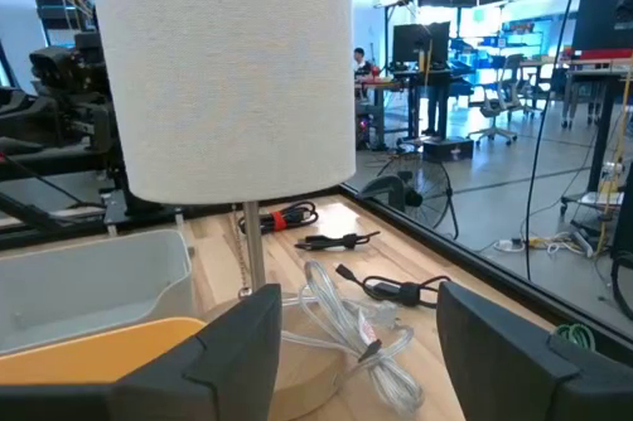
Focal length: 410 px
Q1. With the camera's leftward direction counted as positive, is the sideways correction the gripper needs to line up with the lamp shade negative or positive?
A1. positive

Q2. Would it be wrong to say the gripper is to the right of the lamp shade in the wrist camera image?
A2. no

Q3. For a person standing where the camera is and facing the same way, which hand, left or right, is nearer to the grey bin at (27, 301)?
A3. left

